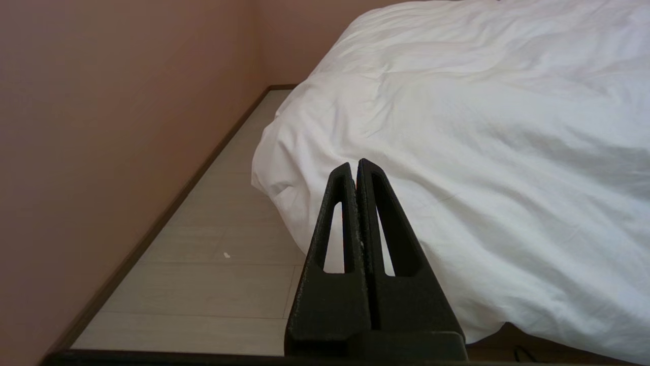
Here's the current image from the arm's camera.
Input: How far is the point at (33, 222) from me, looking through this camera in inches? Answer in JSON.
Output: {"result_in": 33.2}
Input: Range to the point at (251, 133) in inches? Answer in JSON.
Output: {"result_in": 70.0}
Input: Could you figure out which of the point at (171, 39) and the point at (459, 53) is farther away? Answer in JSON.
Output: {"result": "point at (171, 39)"}
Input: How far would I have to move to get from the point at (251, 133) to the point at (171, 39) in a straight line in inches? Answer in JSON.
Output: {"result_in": 22.6}
